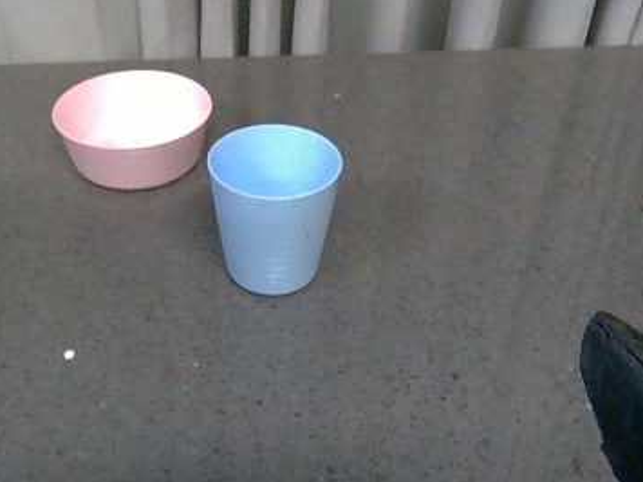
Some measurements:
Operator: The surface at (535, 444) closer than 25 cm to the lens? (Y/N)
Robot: N
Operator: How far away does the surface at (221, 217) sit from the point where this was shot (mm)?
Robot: 413 mm
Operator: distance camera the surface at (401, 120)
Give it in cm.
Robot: 62.5 cm
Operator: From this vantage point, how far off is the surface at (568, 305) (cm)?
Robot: 45.5 cm
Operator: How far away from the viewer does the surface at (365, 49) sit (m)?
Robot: 0.747 m
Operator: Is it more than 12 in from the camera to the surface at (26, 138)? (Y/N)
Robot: Y
